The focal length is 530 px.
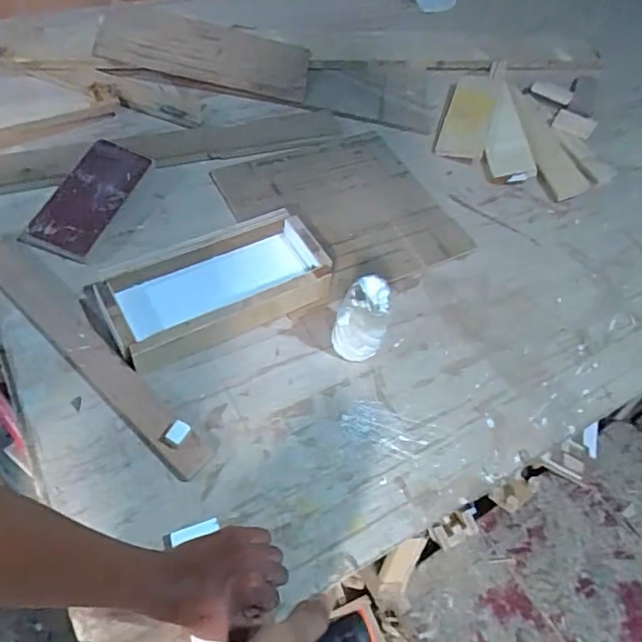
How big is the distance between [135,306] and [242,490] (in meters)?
0.28

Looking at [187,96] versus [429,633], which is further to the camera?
[429,633]

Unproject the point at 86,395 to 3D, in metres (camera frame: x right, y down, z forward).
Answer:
(-0.267, 0.085, 0.600)

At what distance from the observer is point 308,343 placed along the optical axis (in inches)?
27.34

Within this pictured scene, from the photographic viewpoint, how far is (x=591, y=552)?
45.87 inches

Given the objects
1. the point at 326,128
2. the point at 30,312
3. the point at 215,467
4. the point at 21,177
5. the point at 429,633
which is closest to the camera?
the point at 215,467

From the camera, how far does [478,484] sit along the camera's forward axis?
2.025 feet

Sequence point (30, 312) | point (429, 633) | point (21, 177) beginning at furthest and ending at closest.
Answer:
point (429, 633), point (21, 177), point (30, 312)

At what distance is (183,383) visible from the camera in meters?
0.63

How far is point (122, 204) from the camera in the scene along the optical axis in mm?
734

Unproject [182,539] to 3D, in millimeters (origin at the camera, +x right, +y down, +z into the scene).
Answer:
(-136, 214, 523)

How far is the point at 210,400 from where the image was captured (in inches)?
24.56

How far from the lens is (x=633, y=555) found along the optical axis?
1.17 metres

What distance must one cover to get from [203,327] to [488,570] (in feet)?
2.83

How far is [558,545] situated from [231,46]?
120.2 cm

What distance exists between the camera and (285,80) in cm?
93.4

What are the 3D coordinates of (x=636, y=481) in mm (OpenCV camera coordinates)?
(729, 371, 1269)

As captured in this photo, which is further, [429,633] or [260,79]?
[429,633]

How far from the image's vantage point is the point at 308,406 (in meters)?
0.64

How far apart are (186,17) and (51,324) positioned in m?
0.62

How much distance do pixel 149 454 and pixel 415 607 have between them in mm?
748

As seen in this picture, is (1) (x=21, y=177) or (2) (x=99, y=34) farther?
(2) (x=99, y=34)

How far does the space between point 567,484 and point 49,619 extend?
113.9 centimetres
